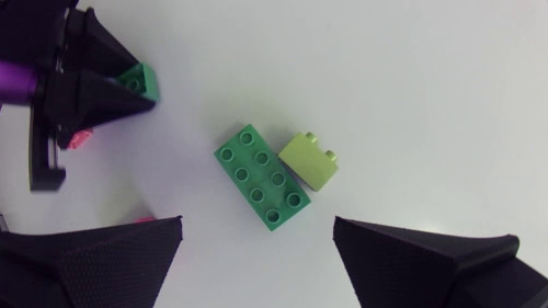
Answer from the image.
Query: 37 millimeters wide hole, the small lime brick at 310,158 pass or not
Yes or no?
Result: Yes.
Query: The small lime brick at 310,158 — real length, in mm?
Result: Roughly 30 millimeters.
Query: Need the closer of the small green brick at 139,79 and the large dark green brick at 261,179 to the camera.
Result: The large dark green brick.
